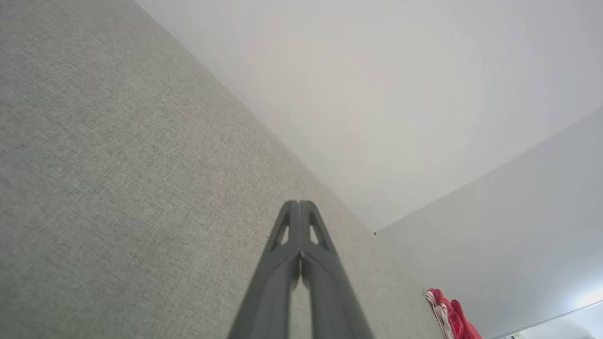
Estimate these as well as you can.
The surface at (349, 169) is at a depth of 72.1 cm.
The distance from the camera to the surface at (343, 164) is 71.3 cm.
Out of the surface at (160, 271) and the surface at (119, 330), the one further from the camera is the surface at (160, 271).
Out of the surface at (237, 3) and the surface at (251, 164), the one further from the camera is the surface at (237, 3).
